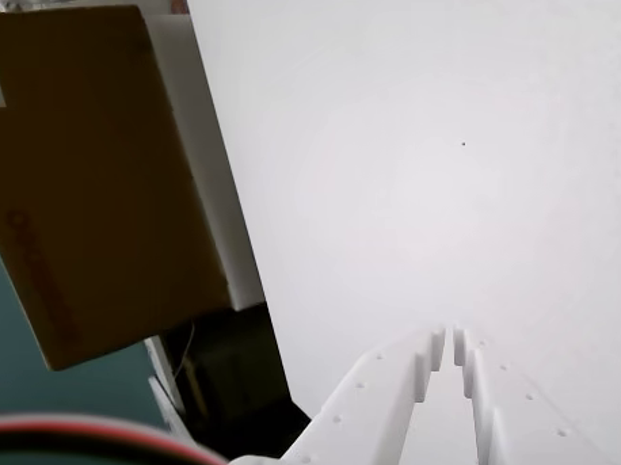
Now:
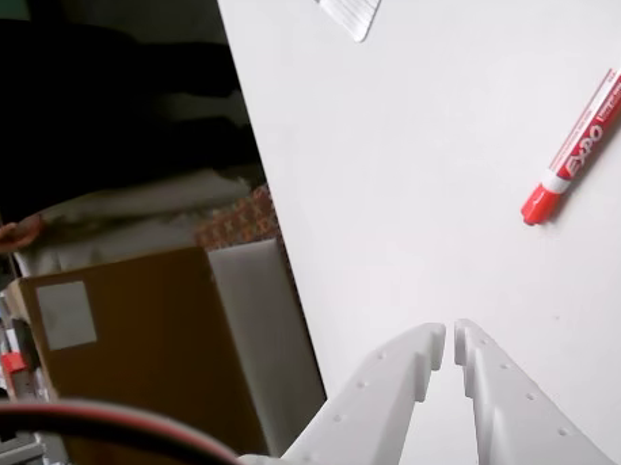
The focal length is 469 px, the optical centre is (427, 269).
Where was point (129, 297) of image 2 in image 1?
[44, 64]
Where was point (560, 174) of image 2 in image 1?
out of view
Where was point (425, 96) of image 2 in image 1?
out of view
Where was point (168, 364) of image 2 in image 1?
[96, 153]
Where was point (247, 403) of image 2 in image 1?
[195, 213]
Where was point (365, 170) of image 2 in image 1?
out of view
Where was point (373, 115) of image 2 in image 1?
out of view
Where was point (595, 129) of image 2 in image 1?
out of view
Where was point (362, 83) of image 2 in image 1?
out of view
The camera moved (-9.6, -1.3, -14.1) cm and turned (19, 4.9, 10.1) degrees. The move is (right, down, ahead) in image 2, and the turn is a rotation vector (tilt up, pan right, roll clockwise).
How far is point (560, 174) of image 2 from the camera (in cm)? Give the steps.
Same point in image 1: out of view, so can't triangulate
Depth ≈ 27.4 cm
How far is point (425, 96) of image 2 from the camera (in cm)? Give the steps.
Same point in image 1: out of view, so can't triangulate
Depth ≈ 34.4 cm
